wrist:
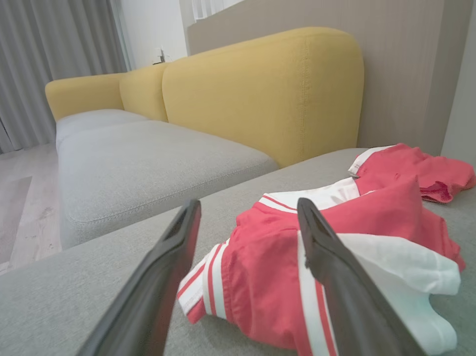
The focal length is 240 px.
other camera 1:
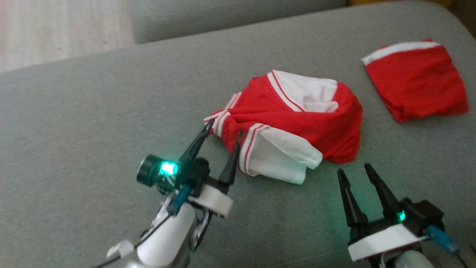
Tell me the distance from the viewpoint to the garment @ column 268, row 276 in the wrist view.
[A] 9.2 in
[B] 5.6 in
[B] 5.6 in
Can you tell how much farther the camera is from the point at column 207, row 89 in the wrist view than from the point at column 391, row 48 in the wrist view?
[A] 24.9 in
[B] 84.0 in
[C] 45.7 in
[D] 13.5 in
[D] 13.5 in
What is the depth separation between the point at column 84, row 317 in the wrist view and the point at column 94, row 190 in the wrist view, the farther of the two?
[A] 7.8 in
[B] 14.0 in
[B] 14.0 in
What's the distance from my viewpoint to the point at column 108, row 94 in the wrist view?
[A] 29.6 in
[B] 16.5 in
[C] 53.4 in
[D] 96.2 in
[D] 96.2 in
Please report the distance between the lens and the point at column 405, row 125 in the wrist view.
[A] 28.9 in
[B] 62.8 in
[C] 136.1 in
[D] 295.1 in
[A] 28.9 in
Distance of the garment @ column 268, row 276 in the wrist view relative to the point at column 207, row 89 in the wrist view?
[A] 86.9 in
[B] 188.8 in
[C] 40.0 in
[C] 40.0 in
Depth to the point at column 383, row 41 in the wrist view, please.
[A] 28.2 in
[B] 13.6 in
[A] 28.2 in
